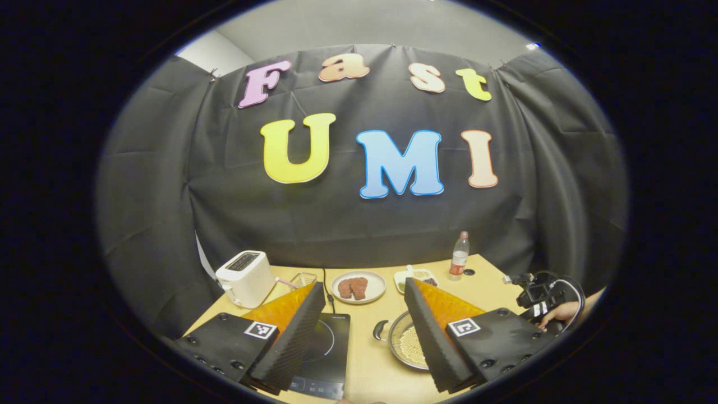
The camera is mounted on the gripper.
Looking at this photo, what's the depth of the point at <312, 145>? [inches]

29.1

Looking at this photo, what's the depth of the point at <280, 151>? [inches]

29.1

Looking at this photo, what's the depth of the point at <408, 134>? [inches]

29.3

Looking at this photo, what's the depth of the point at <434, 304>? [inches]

3.7

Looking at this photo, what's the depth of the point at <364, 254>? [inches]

32.3

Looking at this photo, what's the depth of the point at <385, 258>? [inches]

32.3

